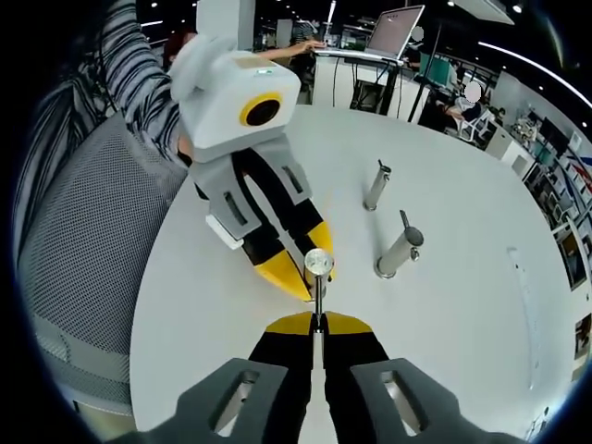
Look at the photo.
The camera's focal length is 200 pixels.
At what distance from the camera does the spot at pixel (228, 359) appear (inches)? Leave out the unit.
5.1
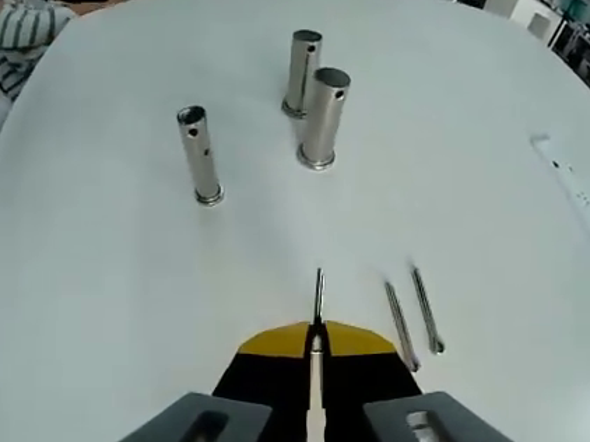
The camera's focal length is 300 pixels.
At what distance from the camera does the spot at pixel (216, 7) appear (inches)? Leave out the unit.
12.3
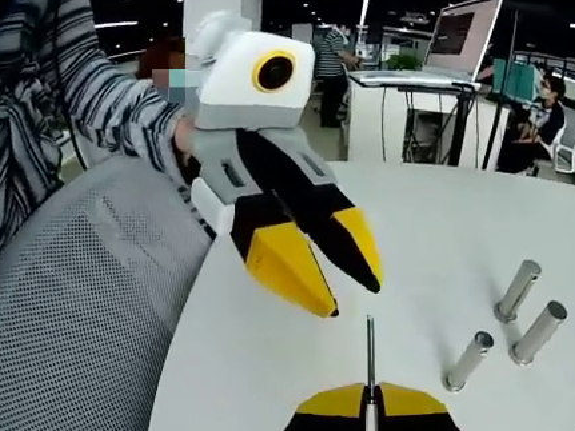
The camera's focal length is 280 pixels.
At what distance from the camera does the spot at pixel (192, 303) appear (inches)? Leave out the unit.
10.3
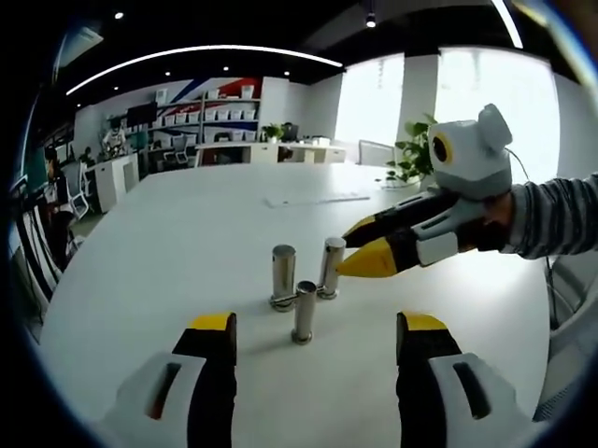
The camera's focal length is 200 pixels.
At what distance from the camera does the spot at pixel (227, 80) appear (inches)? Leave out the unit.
149.6
